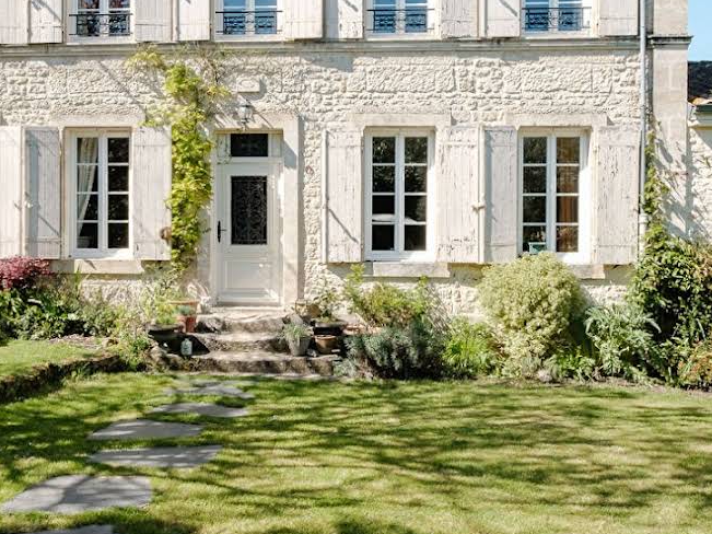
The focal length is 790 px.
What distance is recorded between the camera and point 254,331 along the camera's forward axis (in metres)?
9.18

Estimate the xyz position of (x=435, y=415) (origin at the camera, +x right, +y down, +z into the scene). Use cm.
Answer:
(65, 122, 674)

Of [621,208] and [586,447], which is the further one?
[621,208]

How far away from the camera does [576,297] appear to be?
9.53 metres

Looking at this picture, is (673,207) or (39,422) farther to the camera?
(673,207)

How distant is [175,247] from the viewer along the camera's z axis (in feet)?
31.6

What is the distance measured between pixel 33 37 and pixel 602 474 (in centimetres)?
836

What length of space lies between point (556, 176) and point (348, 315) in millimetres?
3130

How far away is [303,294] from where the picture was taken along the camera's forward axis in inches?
386

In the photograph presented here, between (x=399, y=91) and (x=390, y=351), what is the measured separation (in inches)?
129

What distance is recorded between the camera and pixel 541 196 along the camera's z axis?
10024 millimetres

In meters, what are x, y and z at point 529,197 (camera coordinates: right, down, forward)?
(2.14, -0.88, 10.03)

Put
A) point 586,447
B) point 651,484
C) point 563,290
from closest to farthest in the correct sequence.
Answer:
point 651,484, point 586,447, point 563,290

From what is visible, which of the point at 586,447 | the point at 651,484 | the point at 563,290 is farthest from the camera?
the point at 563,290

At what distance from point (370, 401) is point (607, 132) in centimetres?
474

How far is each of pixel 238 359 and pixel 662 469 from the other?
4.61m

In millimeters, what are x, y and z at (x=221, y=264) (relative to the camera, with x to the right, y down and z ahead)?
(-1728, -45, 9977)

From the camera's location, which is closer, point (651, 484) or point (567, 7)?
point (651, 484)

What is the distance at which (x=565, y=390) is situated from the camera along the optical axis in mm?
8469

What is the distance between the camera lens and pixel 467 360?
359 inches

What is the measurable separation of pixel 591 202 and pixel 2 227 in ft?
24.1

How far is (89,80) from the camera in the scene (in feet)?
32.0

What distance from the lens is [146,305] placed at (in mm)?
9645
